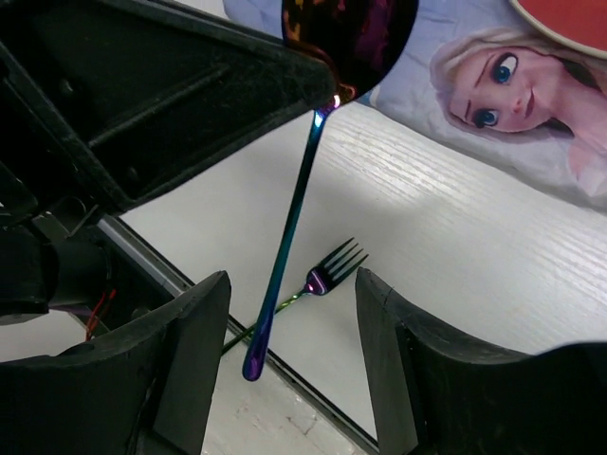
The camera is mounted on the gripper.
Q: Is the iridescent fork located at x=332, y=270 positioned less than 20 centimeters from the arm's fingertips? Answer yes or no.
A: Yes.
